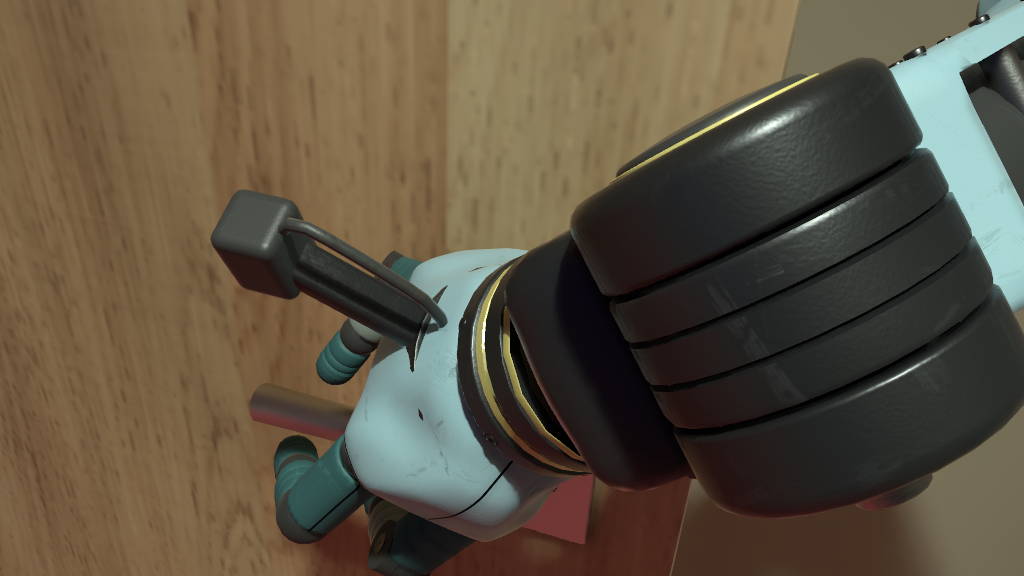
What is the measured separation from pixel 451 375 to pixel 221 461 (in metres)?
0.318

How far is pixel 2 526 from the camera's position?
638mm

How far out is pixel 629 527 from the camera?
1.424ft

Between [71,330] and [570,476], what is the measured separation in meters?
0.359

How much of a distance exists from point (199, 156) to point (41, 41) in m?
0.081

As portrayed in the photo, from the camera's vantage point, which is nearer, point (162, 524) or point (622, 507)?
point (622, 507)

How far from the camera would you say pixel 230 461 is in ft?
1.674

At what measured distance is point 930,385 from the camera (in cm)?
14.8

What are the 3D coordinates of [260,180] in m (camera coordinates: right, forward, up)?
(-0.107, 0.395, 0.046)

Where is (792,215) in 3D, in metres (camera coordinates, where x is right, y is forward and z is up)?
(0.044, 0.147, 0.011)

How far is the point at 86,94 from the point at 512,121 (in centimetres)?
19.5

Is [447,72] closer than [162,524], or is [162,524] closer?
[447,72]

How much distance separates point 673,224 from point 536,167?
19.8 cm

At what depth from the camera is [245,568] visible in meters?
0.564

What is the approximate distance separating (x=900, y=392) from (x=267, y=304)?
0.336m

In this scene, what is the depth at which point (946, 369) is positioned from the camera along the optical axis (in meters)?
0.148

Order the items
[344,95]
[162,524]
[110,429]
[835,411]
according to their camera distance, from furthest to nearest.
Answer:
[162,524]
[110,429]
[344,95]
[835,411]

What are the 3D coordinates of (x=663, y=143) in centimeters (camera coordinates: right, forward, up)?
(2.7, 16.4, 2.5)

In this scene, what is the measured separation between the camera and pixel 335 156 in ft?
1.231

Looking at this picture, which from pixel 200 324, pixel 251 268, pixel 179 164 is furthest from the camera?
pixel 200 324

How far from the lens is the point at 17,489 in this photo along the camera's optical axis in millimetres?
604

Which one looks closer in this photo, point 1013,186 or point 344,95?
point 1013,186

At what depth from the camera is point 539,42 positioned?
1.050 feet
